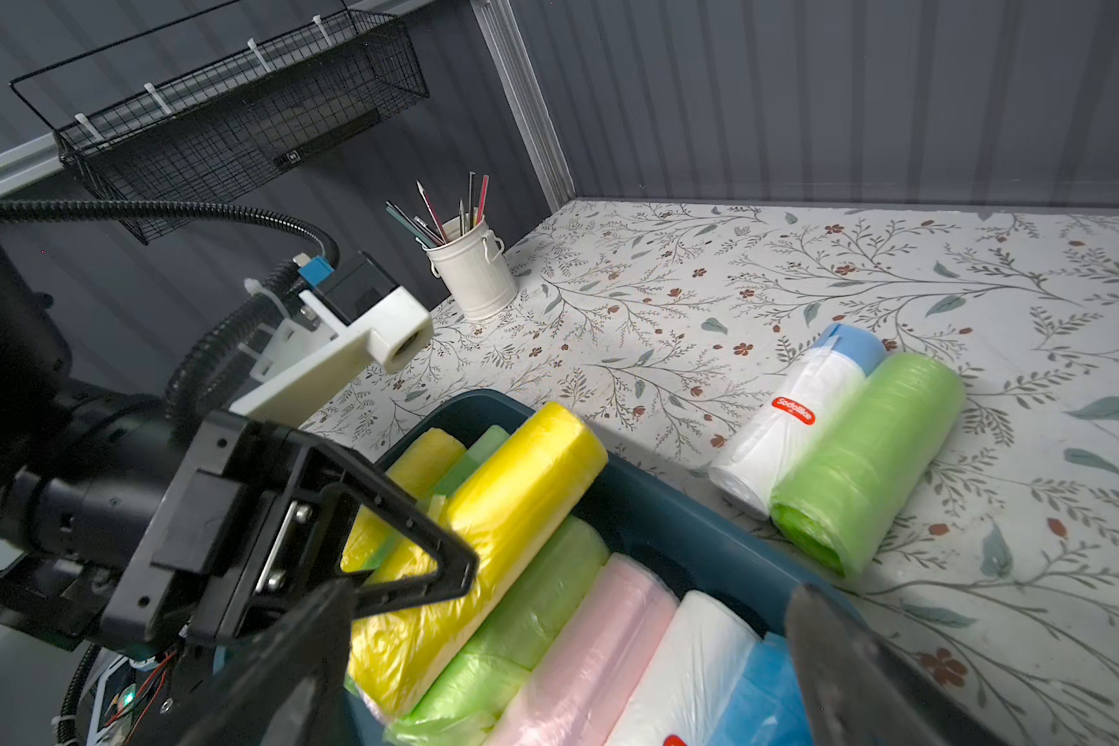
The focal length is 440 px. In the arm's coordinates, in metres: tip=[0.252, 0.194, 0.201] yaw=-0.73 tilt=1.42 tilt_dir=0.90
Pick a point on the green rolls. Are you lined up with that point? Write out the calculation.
Green rolls: at (543, 605)
Spot straight below the gripper: below the image
Offset right in the image ≈ -0.070 m
Offset up in the image ≈ 0.077 m
Image right, in the arm's axes = (cos(yaw), sin(yaw)) = (cos(-0.73), sin(-0.73)) = (0.745, -0.667)
Image up, in the arm's axes = (-sin(yaw), cos(yaw)) = (0.667, 0.745)
Move = offset right × image right + offset up × image up = -0.070 × (0.745, -0.667) + 0.077 × (0.667, 0.745) = (-0.001, 0.104) m
Goal = tip + move = (0.252, 0.194) + (-0.001, 0.104) = (0.251, 0.298) m
Distance to move = √((-0.001)² + 0.104²) = 0.104 m
Lined up (within 0.02 m)? 0.104 ≥ 0.02, so no
